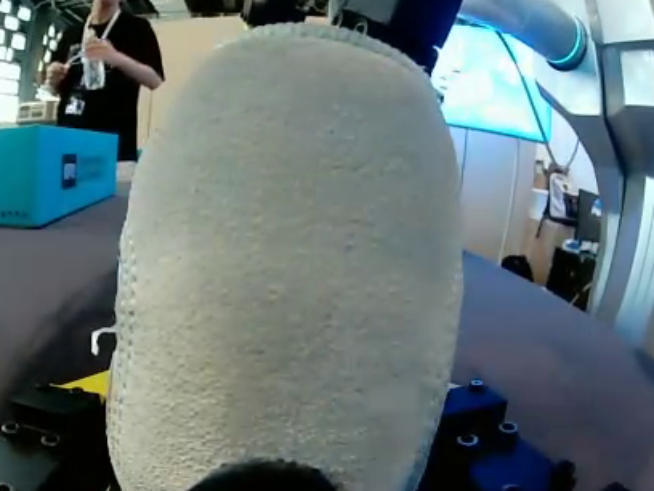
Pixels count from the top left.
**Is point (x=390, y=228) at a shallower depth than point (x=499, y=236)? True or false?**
True.

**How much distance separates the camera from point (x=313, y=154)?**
Approx. 5.3 centimetres.

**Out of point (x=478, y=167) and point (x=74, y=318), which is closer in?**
Point (x=74, y=318).

